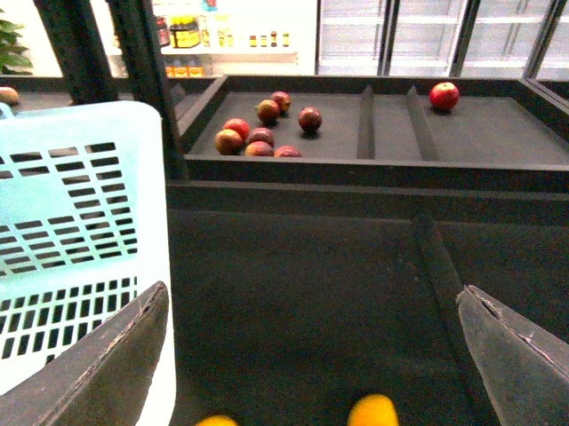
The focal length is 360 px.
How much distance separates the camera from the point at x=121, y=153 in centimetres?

32.6 cm

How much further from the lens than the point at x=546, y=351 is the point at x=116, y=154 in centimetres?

25.5 cm

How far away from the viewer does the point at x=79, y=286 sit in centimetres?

39.4 cm

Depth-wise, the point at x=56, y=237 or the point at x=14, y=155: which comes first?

The point at x=56, y=237

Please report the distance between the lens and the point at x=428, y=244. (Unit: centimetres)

68.8 cm

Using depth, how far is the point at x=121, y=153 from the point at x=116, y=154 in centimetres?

0.5 cm

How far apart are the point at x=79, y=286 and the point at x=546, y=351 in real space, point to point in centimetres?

43.2 cm

